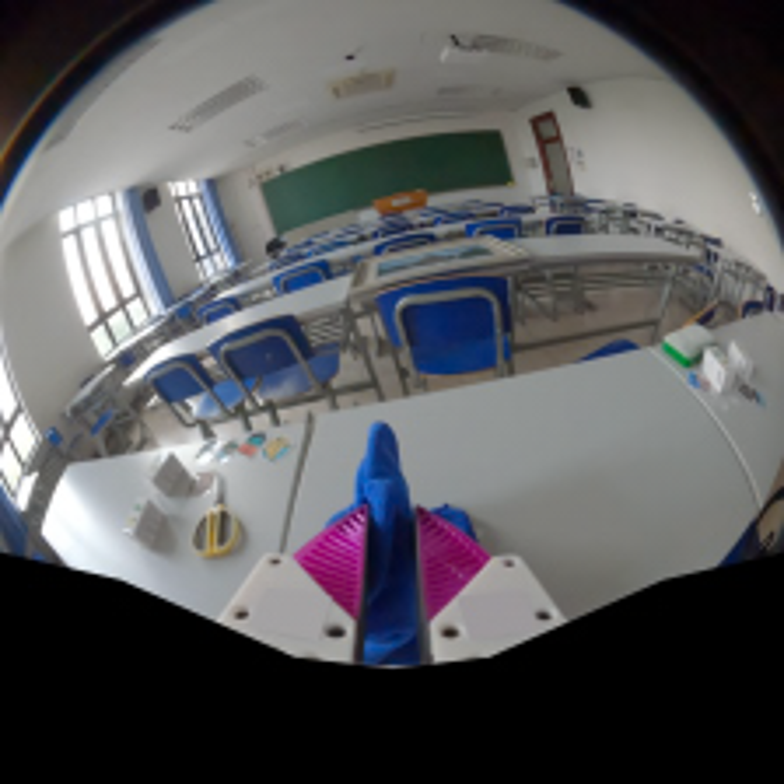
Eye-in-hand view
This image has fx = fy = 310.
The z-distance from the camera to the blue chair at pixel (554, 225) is 1.538 metres.
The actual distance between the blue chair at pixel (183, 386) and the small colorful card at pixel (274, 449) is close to 0.955 metres.
